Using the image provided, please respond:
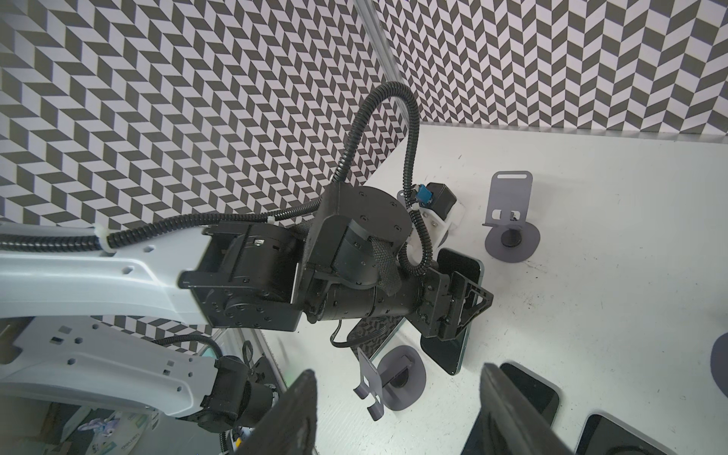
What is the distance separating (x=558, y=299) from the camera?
1.167 ft

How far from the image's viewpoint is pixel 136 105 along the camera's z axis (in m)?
0.459

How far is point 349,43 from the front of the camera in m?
0.662

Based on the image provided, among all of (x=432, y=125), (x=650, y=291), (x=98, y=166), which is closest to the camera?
(x=650, y=291)

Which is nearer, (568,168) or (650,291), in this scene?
(650,291)

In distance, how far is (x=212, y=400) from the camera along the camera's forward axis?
1.188 feet

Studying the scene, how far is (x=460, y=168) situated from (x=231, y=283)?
0.536 metres

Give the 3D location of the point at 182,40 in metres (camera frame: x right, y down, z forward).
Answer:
(-0.388, -0.348, 0.467)

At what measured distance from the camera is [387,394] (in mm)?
384

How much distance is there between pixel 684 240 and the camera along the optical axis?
32.9cm

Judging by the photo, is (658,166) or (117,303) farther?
(658,166)

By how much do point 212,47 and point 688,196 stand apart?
0.838 metres

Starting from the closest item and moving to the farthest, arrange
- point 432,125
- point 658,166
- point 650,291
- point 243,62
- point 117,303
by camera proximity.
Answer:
point 117,303
point 650,291
point 658,166
point 243,62
point 432,125

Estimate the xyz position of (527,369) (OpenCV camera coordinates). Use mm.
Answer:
(174, 154, 327)

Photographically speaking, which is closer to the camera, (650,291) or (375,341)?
(650,291)

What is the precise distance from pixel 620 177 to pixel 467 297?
36.0cm

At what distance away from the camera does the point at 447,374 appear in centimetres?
36.6

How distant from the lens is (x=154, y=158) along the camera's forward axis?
19.60 inches

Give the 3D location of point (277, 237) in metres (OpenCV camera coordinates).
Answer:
(-0.100, -0.003, 0.220)

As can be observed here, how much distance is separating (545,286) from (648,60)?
0.360 m

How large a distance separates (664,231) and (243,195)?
799 mm

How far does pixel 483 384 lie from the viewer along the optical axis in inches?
3.34

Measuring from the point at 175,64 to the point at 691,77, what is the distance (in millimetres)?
849
